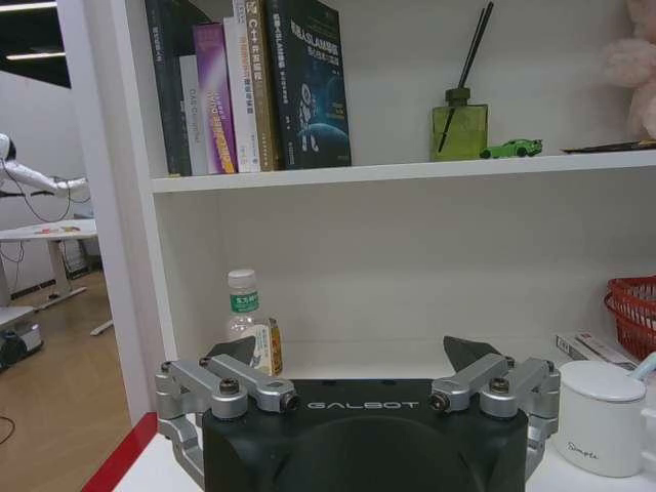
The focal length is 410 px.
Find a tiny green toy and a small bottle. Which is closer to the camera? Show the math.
Tiny green toy: pixel (520, 148), depth ~ 44.1 cm
Small bottle: pixel (461, 138), depth ~ 64.5 cm
Compare the depths: 44.1 < 64.5
Closer: tiny green toy
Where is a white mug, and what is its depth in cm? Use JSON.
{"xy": [602, 427], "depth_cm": 40.9}
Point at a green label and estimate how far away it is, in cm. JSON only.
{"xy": [247, 304], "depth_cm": 55.6}
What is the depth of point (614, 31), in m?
0.626
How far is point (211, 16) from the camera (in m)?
0.613
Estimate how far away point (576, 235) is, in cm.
69.9
